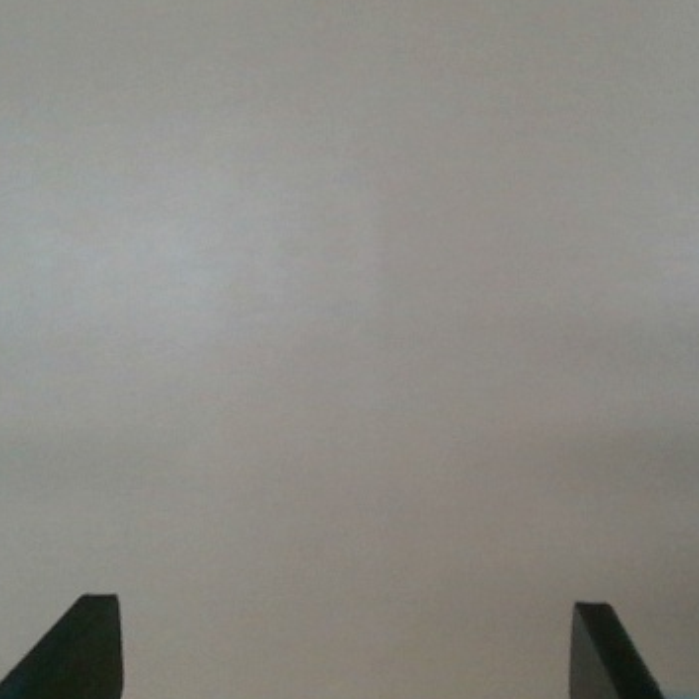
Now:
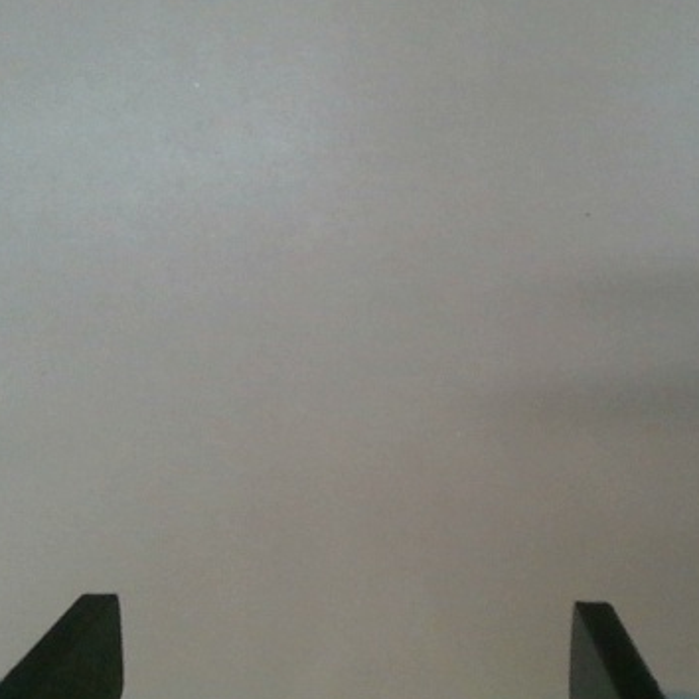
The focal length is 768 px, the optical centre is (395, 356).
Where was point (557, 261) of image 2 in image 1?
[445, 513]
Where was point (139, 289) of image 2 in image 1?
[3, 509]
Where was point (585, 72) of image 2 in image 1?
[479, 318]
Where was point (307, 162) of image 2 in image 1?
[185, 392]
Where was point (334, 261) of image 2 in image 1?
[208, 496]
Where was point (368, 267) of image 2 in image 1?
[243, 505]
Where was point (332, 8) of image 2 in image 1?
[219, 239]
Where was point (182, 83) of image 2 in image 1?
[62, 304]
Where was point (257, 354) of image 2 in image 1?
[122, 587]
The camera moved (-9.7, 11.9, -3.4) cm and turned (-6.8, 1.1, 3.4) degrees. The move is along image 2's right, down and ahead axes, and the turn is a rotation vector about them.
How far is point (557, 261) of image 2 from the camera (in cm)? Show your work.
Same point in image 1: (445, 513)
Lens distortion: small
With the camera's turn undone = (445, 513) rotated by (6.8, -1.1, -3.4) degrees = (436, 417)
Disparity in y = 417 − 261 = 156 px
Pixels from centre = 417 − 356 = 61 px
Depth = (focal length × move down − pixels from centre × move ahead) ÷ disparity = (768 × 11.9 − 61 × (-3.4)) ÷ 156 = (9139.2 − (-207.4)) ÷ 156 = 9346.6 ÷ 156 = 59.9 cm
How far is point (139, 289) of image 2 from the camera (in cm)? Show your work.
Same point in image 1: (3, 509)
Lens distortion: small
With the camera's turn undone = (3, 509) rotated by (6.8, -1.1, -3.4) degrees = (-1, 440)
Disparity in y = 440 − 289 = 151 px
Pixels from centre = 440 − 356 = 84 px
Depth = (focal length × move down − pixels from centre × move ahead) ÷ disparity = (768 × 11.9 − 84 × (-3.4)) ÷ 151 = (9139.2 − (-285.6)) ÷ 151 = 9424.8 ÷ 151 = 62.4 cm
